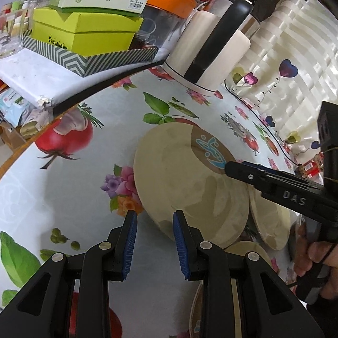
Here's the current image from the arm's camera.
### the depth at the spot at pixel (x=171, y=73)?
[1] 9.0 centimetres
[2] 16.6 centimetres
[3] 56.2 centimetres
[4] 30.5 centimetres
[4]

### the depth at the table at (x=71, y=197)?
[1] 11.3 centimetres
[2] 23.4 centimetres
[1]

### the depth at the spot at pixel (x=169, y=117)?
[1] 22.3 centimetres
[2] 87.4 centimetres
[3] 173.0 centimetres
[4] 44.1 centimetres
[1]

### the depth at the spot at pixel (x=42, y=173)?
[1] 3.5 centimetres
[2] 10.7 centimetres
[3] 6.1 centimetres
[2]

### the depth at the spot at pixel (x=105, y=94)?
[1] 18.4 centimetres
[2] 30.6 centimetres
[1]

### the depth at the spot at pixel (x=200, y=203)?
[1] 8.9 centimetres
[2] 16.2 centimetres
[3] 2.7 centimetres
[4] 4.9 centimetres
[2]

